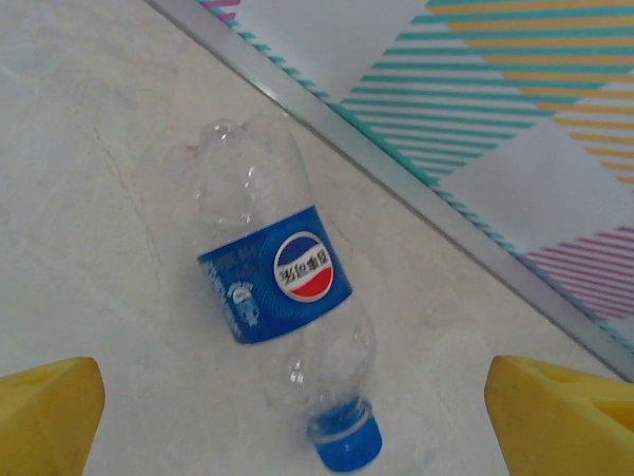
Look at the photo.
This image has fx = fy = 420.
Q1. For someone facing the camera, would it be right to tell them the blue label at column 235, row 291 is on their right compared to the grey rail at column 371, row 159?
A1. yes

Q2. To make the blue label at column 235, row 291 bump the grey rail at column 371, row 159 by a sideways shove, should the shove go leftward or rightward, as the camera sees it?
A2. rightward

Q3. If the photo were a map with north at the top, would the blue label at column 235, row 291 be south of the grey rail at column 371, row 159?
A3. yes

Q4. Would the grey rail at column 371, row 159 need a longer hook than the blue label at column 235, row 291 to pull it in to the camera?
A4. yes

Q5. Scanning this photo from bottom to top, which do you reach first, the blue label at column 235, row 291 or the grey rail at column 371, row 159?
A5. the blue label

